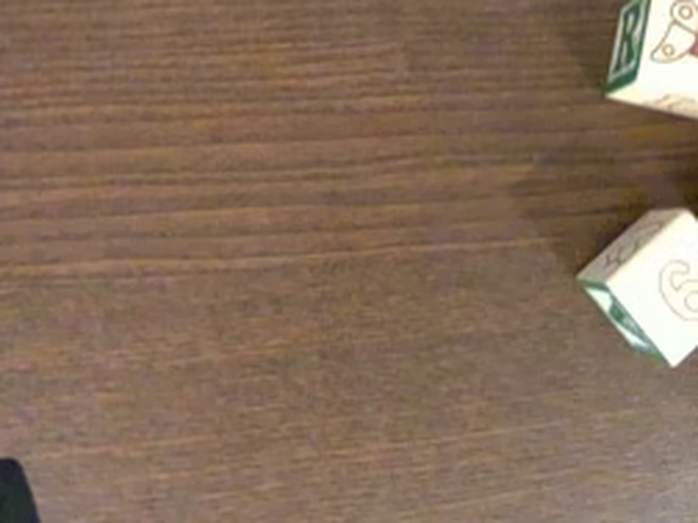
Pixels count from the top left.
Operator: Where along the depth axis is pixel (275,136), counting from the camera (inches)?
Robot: 10.1in
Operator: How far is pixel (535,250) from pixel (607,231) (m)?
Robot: 0.023m
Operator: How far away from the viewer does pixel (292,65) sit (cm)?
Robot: 25.7cm
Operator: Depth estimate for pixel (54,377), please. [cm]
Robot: 25.8cm
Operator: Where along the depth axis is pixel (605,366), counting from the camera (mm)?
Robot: 260mm
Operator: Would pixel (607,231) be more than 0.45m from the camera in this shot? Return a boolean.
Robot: False
